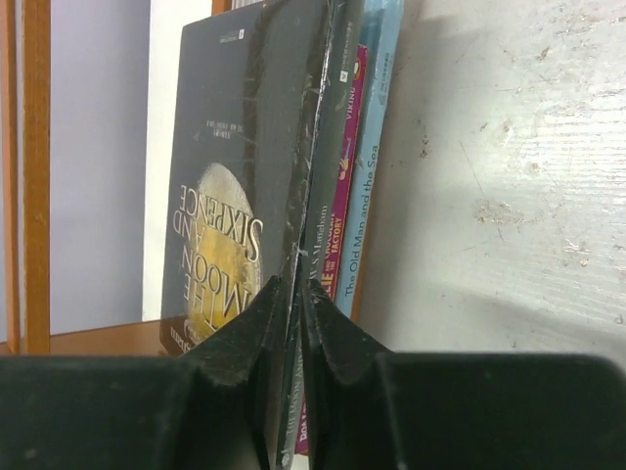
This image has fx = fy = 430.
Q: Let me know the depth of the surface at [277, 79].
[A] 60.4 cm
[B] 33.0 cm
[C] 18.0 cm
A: [C] 18.0 cm
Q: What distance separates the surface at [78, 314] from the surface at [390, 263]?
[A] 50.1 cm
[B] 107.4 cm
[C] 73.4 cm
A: [A] 50.1 cm
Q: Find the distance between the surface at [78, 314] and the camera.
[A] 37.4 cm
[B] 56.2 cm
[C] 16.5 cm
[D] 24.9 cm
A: [B] 56.2 cm
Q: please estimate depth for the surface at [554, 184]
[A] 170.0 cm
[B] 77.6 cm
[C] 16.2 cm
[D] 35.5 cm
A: [C] 16.2 cm
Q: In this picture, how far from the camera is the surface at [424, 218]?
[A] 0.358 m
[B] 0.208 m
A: [B] 0.208 m
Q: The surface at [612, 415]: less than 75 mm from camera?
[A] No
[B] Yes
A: [B] Yes
